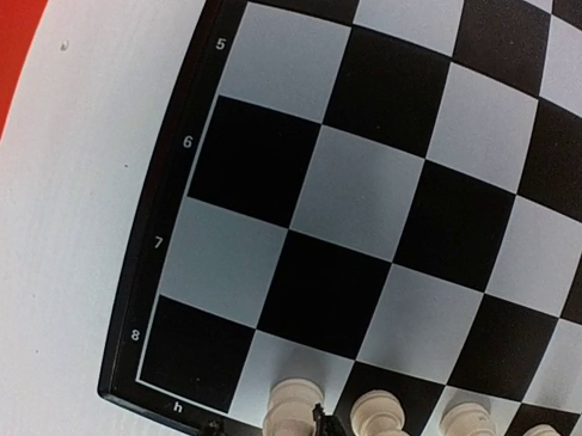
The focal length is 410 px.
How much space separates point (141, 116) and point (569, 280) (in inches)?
6.08

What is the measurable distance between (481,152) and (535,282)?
4.5 cm

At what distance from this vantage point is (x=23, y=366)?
0.141 metres

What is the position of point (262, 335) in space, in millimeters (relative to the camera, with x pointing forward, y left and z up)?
(119, 8, -35)

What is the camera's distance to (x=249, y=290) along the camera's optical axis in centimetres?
11.9

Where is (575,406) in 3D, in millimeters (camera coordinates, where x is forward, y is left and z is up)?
(115, -105, -68)

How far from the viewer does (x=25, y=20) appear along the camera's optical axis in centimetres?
12.5

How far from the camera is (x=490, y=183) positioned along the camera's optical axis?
113 mm

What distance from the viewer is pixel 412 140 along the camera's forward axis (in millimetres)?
114

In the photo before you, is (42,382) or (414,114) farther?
(42,382)

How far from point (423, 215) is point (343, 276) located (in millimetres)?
29

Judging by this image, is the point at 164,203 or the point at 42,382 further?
the point at 42,382

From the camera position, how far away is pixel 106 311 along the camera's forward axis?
13.7cm

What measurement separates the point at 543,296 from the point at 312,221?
0.259 feet

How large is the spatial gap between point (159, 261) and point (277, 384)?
0.052 metres

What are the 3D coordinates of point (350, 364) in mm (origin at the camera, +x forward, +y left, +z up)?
(118, -18, -44)

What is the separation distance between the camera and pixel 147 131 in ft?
0.436

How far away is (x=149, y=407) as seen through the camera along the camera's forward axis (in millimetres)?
122

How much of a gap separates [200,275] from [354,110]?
6.6 centimetres

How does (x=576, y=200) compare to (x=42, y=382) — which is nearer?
(x=576, y=200)

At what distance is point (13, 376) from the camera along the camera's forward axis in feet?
0.464
